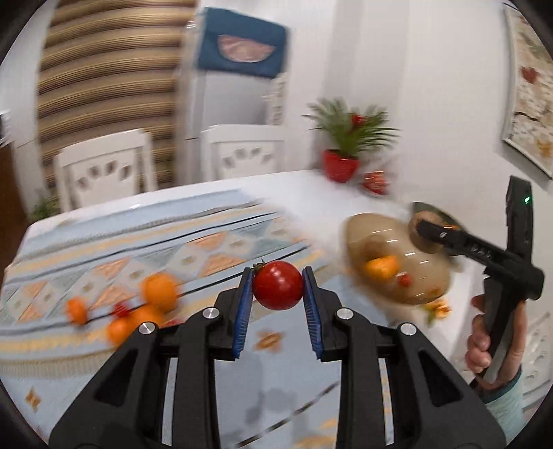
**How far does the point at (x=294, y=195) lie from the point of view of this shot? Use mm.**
663

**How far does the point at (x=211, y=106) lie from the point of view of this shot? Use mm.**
1027

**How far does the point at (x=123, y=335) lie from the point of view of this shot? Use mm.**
182

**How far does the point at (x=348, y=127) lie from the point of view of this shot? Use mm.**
738

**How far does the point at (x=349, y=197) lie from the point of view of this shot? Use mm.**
737

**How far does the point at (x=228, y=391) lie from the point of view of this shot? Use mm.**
186

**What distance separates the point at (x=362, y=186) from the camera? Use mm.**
800

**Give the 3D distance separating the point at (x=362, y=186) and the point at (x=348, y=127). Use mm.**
242

